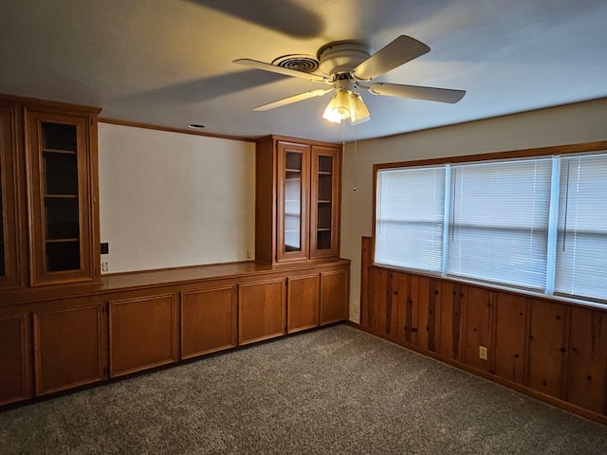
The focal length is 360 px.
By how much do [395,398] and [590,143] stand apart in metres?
2.45

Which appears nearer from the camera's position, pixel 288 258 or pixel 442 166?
pixel 442 166

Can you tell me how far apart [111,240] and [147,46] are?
2.30 meters

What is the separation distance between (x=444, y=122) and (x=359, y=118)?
5.94ft

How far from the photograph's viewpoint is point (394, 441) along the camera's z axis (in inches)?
94.7

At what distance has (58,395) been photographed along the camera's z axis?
9.46ft

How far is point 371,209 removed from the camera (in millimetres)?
4414

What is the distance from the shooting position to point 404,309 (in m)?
4.04

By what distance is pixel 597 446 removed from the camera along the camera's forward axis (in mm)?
2383

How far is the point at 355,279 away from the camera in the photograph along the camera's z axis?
4.65 m

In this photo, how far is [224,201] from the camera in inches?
167

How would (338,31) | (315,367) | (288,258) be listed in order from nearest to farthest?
(338,31) → (315,367) → (288,258)

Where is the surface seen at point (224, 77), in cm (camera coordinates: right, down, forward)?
(-48, -90, 218)

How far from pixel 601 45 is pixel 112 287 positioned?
3615 mm

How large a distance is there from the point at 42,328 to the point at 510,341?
3.86 m

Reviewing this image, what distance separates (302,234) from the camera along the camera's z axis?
444 centimetres

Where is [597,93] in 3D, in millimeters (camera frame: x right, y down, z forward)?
(2026, -926, 2496)

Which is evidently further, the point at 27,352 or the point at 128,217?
the point at 128,217

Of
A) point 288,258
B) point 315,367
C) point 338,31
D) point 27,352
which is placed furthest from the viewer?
point 288,258

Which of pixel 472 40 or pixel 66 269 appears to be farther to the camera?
pixel 66 269

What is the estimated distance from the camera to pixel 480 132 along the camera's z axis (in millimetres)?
3338

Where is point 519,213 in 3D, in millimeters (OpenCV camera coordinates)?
(1850, -118, 3102)

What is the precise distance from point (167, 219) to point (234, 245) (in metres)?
0.86
